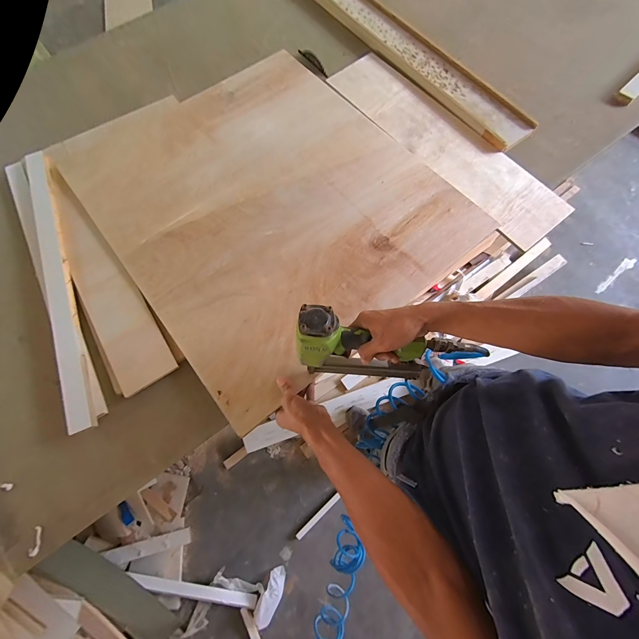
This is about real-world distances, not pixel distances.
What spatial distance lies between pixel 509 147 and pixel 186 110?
82.0cm

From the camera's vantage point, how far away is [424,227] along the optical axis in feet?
2.141

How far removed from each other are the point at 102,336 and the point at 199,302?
20.2 cm

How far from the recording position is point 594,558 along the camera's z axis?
0.188 meters

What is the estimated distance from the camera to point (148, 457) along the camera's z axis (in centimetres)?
54.2

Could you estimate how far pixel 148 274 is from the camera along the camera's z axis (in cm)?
62.6

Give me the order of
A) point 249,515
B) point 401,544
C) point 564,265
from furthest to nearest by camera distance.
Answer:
1. point 564,265
2. point 249,515
3. point 401,544

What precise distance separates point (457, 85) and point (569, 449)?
905 millimetres

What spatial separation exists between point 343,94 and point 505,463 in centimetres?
90.0

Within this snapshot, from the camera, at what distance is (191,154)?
72.3cm

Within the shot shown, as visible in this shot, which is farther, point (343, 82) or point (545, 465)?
point (343, 82)

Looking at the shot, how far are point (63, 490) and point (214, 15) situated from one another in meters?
1.278

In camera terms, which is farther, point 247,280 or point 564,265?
point 564,265

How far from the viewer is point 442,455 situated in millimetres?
385

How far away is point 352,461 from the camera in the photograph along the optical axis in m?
0.420

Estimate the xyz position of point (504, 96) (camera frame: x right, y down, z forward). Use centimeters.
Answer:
(46.7, -56.3, 74.9)

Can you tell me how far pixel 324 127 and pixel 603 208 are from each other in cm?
158.9

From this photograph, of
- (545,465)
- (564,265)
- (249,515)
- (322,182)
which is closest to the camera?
(545,465)

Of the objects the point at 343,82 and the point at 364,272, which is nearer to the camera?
the point at 364,272

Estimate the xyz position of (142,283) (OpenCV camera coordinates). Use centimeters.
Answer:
(-37.1, -7.6, 62.1)

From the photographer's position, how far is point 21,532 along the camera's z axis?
501 millimetres

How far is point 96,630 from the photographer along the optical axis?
999 millimetres

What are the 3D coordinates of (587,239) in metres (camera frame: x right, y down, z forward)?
(1.303, -0.387, 1.438)
